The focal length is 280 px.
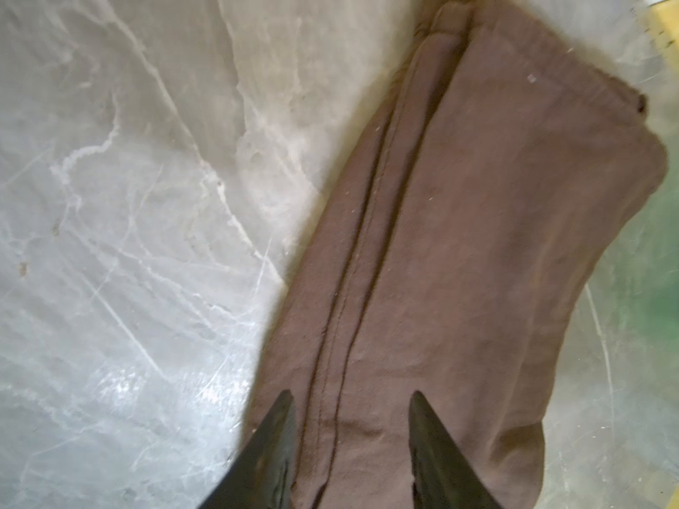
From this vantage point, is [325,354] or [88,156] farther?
[325,354]

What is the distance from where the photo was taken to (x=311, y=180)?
0.506ft

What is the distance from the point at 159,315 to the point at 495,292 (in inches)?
8.26

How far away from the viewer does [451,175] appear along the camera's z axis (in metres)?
0.17

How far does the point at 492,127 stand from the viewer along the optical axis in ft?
0.56

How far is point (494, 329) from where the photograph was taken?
20.9 cm

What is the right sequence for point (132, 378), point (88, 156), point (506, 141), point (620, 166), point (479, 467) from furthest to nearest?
1. point (479, 467)
2. point (620, 166)
3. point (506, 141)
4. point (132, 378)
5. point (88, 156)

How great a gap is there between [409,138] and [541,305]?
169 mm

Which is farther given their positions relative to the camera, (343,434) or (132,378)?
(343,434)

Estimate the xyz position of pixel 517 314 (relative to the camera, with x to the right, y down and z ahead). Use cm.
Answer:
(13.3, 4.2, 21.0)

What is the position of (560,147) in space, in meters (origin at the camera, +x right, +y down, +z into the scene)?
(0.152, -0.069, 0.189)

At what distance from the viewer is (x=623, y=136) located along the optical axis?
0.20m

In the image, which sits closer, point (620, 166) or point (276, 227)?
point (276, 227)

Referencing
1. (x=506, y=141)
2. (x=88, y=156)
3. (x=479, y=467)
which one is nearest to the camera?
(x=88, y=156)

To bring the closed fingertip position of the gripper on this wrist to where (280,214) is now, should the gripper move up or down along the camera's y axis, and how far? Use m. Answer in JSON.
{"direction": "up", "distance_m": 0.068}

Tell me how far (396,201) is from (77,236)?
6.17 inches

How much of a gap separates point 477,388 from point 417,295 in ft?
0.31

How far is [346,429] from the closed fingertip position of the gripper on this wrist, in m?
0.11

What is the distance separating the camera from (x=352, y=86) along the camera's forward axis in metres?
0.15

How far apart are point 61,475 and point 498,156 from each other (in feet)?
0.98

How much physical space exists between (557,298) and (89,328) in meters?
0.31

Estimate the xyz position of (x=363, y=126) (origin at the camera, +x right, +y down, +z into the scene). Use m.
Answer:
(0.014, -0.066, 0.154)

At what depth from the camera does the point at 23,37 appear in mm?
111

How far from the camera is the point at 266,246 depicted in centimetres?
15.7

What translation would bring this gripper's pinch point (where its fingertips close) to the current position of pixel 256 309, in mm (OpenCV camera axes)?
(-49, -19, 68)

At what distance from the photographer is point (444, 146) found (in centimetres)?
16.4

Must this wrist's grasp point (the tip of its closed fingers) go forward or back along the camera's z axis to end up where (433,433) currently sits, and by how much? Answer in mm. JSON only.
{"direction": "back", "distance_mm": 22}
